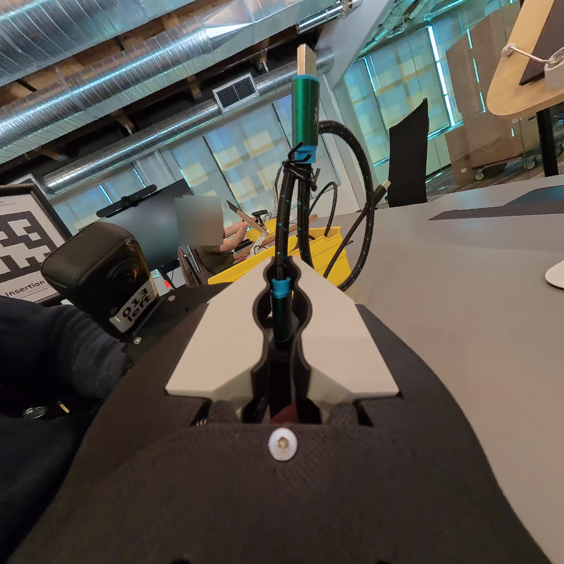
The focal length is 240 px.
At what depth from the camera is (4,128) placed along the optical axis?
95.45 inches

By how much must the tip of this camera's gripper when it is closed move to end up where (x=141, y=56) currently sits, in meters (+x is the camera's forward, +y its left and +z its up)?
(2.318, 1.468, 2.343)

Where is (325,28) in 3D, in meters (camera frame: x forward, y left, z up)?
(3.881, -0.720, 4.155)

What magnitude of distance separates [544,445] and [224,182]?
213.45 inches

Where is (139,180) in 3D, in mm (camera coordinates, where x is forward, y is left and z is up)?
(4541, 2731, 1942)

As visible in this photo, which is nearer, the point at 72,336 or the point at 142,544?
the point at 142,544

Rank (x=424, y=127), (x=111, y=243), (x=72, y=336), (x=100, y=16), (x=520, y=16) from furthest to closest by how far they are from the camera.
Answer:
1. (x=100, y=16)
2. (x=424, y=127)
3. (x=72, y=336)
4. (x=520, y=16)
5. (x=111, y=243)

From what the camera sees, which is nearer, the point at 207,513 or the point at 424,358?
the point at 207,513

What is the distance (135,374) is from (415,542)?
0.07 m

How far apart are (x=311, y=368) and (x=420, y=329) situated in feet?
0.74

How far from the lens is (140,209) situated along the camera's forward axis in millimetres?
3401

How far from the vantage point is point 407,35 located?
4.58 m

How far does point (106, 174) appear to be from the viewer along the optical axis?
4447 mm

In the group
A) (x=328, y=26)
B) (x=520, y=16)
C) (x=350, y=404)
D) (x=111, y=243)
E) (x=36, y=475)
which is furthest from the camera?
(x=328, y=26)

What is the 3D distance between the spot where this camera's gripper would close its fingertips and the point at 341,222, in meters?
1.10

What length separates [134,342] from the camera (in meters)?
0.18

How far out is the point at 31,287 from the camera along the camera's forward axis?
1.964 ft

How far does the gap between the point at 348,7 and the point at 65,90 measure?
3518 millimetres

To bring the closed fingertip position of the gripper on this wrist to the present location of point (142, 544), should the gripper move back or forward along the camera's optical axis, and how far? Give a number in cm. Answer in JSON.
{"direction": "back", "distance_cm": 11.5}

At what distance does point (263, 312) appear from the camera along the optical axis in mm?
105

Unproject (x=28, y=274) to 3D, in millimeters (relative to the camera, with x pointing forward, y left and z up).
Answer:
(600, 643, 20)

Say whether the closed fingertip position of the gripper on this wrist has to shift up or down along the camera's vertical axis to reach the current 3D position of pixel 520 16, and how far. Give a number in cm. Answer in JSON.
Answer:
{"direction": "up", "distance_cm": 24.6}

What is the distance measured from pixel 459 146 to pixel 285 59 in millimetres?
3233

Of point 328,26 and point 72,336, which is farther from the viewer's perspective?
point 328,26

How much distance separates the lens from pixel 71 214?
4.45 meters

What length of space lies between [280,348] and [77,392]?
35.1 centimetres

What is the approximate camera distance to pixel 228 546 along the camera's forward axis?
1.48 inches
